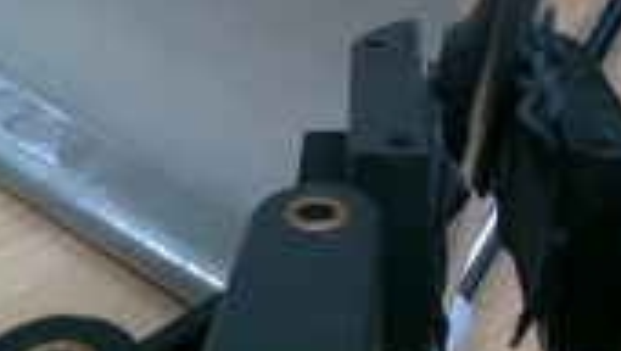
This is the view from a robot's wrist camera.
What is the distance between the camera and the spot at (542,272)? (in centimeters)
The spot at (542,272) sits about 8.1 centimeters away.

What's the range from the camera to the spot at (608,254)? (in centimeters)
7.8 centimeters, roughly.

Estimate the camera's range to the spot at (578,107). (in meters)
0.081 meters from the camera.

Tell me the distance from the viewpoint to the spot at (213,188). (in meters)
I'd say 0.181 meters.

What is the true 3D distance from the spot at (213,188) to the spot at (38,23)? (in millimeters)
Somewhere around 73 millimeters.

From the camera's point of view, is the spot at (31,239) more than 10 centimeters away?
Yes

